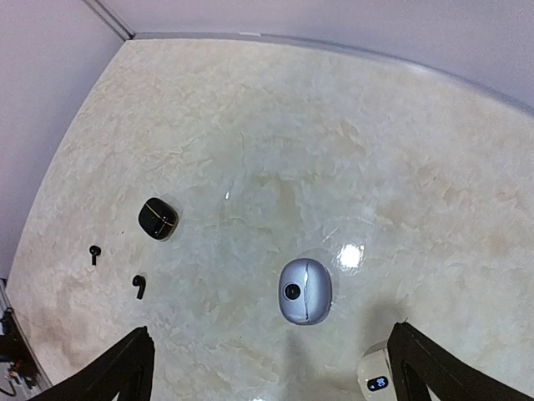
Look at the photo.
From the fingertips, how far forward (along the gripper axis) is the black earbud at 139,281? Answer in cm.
19.5 centimetres
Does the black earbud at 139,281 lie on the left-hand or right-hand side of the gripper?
left
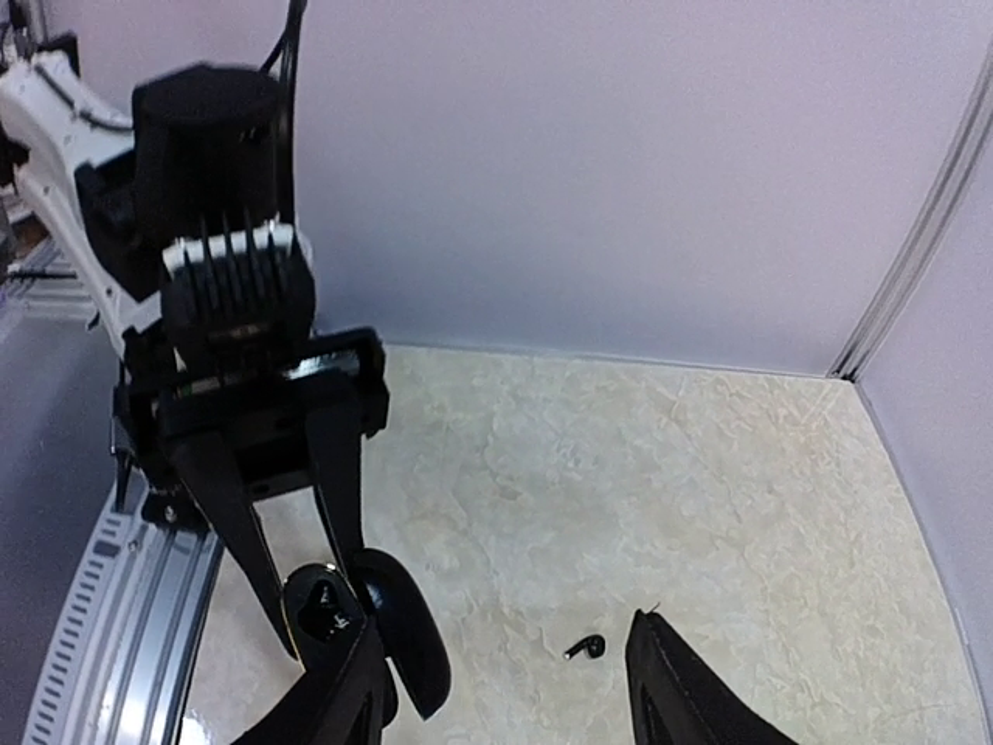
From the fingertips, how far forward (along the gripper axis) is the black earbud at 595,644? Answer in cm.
17.4 centimetres
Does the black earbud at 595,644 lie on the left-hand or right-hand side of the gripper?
right
